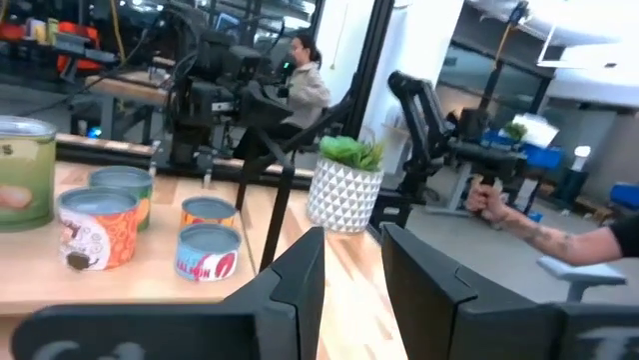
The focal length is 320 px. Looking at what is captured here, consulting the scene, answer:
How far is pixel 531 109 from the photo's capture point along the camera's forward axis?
465.2 cm

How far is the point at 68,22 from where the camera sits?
304.3 centimetres

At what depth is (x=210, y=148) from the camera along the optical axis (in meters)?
0.703

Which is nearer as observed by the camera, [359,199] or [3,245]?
[3,245]

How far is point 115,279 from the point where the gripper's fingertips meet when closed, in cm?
26.8

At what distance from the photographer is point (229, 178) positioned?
71.9 cm

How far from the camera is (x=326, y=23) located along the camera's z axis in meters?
3.673

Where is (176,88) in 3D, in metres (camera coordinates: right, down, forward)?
(-0.265, -0.172, 0.582)

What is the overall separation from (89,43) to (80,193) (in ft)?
12.194

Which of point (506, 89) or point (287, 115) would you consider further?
point (506, 89)

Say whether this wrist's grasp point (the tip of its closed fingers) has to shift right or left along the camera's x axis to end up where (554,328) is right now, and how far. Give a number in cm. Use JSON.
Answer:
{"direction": "right", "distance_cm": 1.6}

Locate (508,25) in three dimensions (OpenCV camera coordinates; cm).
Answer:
(252.2, -213.7, 433.4)

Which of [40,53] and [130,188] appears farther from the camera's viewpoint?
[40,53]

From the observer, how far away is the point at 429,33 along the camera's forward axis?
13.058 ft

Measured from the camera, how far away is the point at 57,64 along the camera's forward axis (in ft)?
10.171

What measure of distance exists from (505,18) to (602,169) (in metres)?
2.353

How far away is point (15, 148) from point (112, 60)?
3.581m

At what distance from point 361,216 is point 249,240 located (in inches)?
9.04

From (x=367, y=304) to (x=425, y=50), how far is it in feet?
13.897

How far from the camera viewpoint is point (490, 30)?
14.318 ft

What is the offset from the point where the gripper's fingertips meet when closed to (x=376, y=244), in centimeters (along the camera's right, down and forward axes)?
(9.0, 9.3, 48.4)

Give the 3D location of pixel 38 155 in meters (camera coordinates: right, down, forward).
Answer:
(-0.273, -0.027, 0.307)

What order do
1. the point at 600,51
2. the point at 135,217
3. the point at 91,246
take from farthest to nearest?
the point at 600,51 → the point at 135,217 → the point at 91,246

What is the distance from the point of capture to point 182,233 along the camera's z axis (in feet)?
1.055

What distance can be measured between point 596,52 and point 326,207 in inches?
207.99

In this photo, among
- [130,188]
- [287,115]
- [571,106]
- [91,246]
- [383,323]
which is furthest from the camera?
[571,106]

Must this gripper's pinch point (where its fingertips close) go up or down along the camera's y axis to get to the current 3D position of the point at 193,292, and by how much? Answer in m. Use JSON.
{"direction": "down", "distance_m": 0.080}
